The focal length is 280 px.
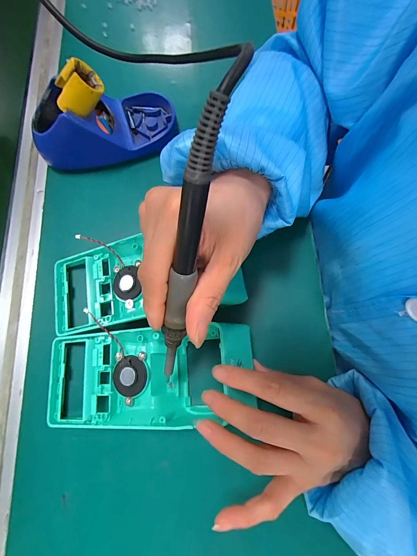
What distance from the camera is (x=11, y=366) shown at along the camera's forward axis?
0.928 feet

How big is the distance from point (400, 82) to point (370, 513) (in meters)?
0.288

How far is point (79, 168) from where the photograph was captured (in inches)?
13.07

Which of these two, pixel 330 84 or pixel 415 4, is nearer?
pixel 415 4

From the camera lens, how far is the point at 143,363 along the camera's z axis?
25.9 cm

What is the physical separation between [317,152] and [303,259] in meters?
0.105

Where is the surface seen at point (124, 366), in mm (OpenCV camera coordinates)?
(-76, 80, 257)

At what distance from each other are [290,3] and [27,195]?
1.336 meters

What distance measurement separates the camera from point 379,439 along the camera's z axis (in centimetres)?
19.6

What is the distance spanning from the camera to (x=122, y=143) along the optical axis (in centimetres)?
32.0

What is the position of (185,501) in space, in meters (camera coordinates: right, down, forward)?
(-0.020, 0.202, 0.257)

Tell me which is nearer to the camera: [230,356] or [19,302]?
[230,356]

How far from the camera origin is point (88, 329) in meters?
0.269

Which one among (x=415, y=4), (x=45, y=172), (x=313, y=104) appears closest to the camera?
(x=415, y=4)

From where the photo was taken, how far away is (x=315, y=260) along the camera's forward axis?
30.5cm

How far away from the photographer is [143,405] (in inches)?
9.91

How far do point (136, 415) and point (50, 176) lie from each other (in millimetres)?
283

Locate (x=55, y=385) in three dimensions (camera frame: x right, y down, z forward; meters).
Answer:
(-0.144, 0.101, 0.268)

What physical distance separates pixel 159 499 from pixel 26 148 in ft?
1.332

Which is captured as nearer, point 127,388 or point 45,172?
point 127,388

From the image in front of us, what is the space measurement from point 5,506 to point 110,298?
7.90 inches

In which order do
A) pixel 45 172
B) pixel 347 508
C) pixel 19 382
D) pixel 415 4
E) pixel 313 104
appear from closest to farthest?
pixel 415 4 → pixel 347 508 → pixel 313 104 → pixel 19 382 → pixel 45 172

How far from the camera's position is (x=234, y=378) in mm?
208
